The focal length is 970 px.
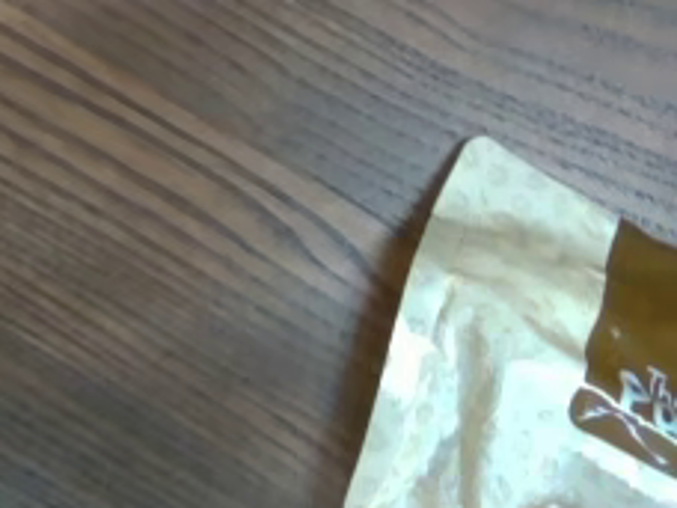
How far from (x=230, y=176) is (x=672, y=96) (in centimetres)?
11.2

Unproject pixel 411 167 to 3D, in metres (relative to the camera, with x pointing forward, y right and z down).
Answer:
(0.249, 0.017, -0.021)

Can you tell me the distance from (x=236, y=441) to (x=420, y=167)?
83 millimetres

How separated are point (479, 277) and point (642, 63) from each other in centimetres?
7.2

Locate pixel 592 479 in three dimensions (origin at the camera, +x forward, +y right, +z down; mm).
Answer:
(218, 55, 50)

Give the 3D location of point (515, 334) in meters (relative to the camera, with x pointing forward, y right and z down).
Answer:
(0.220, 0.038, 0.018)

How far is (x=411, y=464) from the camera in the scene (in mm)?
226

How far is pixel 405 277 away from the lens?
250 millimetres

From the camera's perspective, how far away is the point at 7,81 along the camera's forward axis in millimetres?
237

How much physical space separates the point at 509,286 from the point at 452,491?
0.160 feet

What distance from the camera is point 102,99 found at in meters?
0.240

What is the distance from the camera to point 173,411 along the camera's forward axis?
242 millimetres

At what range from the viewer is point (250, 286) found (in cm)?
24.4

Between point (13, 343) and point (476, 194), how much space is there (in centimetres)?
12.2

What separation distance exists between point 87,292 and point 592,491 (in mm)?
128

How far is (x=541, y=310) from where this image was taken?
22.4 cm

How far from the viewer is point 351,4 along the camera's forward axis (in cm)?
24.7

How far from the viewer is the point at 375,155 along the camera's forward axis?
24.8 centimetres
